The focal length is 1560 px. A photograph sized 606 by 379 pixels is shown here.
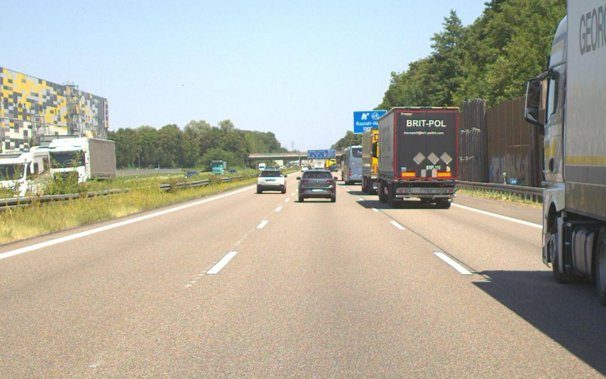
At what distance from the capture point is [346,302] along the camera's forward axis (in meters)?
17.4

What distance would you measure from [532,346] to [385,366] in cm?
187

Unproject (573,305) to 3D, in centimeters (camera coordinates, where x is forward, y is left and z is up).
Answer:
(1713, -298, -127)

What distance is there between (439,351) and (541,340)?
1350mm

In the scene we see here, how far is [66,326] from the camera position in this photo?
48.6 feet

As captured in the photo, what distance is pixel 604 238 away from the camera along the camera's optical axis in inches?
709

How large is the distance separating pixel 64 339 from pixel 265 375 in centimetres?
296

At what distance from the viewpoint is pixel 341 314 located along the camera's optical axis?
16105mm

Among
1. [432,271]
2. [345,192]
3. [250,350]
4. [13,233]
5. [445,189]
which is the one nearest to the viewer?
[250,350]

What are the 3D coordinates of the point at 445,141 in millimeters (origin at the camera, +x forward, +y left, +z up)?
(59865, -5470, 1834)

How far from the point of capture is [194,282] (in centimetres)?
2007

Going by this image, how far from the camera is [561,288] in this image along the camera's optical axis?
19.6 m

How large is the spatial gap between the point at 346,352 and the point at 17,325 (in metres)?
3.71

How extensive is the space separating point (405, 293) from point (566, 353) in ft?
19.4

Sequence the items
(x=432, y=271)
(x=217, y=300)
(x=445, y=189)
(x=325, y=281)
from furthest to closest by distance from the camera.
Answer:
(x=445, y=189) → (x=432, y=271) → (x=325, y=281) → (x=217, y=300)

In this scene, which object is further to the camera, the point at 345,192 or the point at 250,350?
the point at 345,192

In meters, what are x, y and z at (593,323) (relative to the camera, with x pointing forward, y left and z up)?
(15.19, -2.83, -1.29)

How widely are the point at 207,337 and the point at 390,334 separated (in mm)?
1652

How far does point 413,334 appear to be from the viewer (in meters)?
14.1

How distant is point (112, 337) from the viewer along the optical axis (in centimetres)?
1380

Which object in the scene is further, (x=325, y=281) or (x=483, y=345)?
(x=325, y=281)

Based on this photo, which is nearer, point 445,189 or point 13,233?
point 13,233

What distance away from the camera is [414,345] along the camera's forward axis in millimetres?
13402
